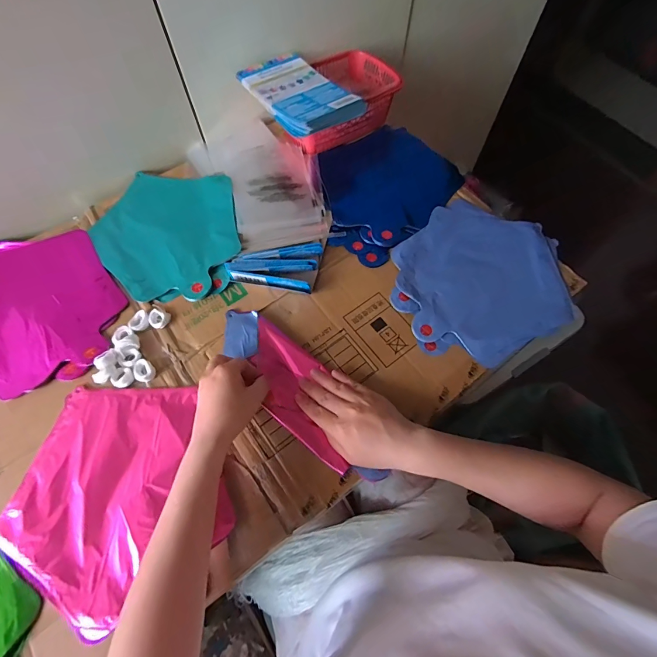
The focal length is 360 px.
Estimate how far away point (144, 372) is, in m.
0.434
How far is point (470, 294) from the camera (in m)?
0.497
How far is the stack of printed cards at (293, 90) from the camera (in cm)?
54.5
